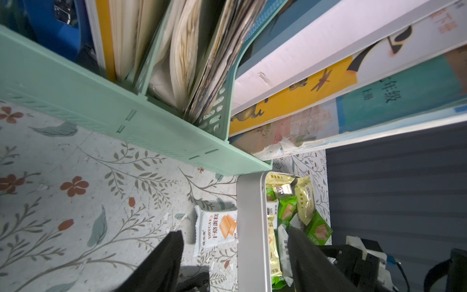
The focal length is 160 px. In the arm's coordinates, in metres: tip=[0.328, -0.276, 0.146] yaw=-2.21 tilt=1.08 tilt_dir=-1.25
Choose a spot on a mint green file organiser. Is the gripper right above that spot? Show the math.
Mint green file organiser: pixel (44, 82)
Spot straight below the gripper: (147, 224)
Gap right in the image ≈ -0.097 m
Gap up in the image ≈ 0.086 m
Image right, in the arm's axes = (cos(yaw), sin(yaw)) = (cos(-2.21), sin(-2.21)) = (-0.597, -0.803)
Image up, in the arm's axes = (-sin(yaw), cos(yaw)) = (0.803, -0.597)
Move = gap right · image right + gap up · image up = -0.097 · (-0.597, -0.803) + 0.086 · (0.803, -0.597) = (0.127, 0.027) m
Goal = tip + move = (0.328, -0.276) + (0.127, 0.027) = (0.455, -0.249) m
Distance to move = √(0.127² + 0.027²) = 0.130 m
Lined up (within 0.02 m)? 0.130 ≥ 0.02, so no
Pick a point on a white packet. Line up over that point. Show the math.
White packet: pixel (216, 223)
Spot straight below the gripper: (147, 224)
Gap right in the image ≈ 0.083 m
Gap up in the image ≈ -0.003 m
Image right, in the arm's axes = (cos(yaw), sin(yaw)) = (cos(-2.21), sin(-2.21)) = (-0.597, -0.803)
Image up, in the arm's axes = (-sin(yaw), cos(yaw)) = (0.803, -0.597)
Move = gap right · image right + gap up · image up = 0.083 · (-0.597, -0.803) + (-0.003) · (0.803, -0.597) = (-0.052, -0.065) m
Goal = tip + move = (0.328, -0.276) + (-0.052, -0.065) = (0.276, -0.341) m
Distance to move = √((-0.052)² + (-0.065)²) = 0.083 m
Lined up to begin with (within 0.02 m)? 0.083 ≥ 0.02, so no
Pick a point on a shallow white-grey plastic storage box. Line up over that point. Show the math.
Shallow white-grey plastic storage box: pixel (252, 217)
Spot straight below the gripper: (147, 224)
Gap right in the image ≈ 0.139 m
Gap up in the image ≈ 0.002 m
Image right, in the arm's axes = (cos(yaw), sin(yaw)) = (cos(-2.21), sin(-2.21)) = (-0.597, -0.803)
Image up, in the arm's axes = (-sin(yaw), cos(yaw)) = (0.803, -0.597)
Move = gap right · image right + gap up · image up = 0.139 · (-0.597, -0.803) + 0.002 · (0.803, -0.597) = (-0.081, -0.113) m
Goal = tip + move = (0.328, -0.276) + (-0.081, -0.113) = (0.247, -0.389) m
Distance to move = √((-0.081)² + (-0.113)²) = 0.139 m
Lined up to begin with (within 0.02 m)? 0.139 ≥ 0.02, so no
